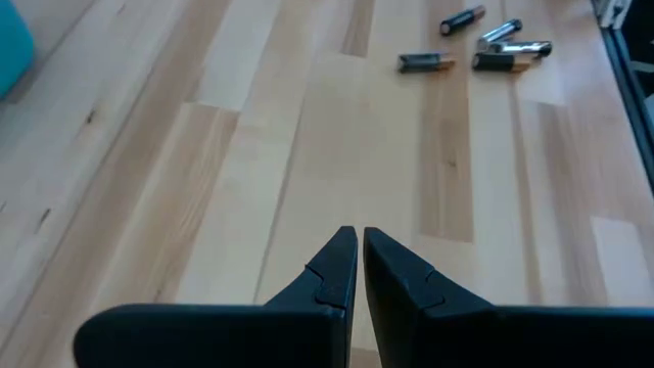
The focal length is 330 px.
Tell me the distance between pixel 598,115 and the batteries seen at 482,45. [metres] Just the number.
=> 0.114
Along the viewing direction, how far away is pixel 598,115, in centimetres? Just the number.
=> 28.0
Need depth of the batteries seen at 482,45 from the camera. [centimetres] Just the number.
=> 29.6
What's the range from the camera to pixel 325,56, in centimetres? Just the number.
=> 28.2
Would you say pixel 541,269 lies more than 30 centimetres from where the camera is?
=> No
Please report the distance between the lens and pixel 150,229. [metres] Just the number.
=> 0.204
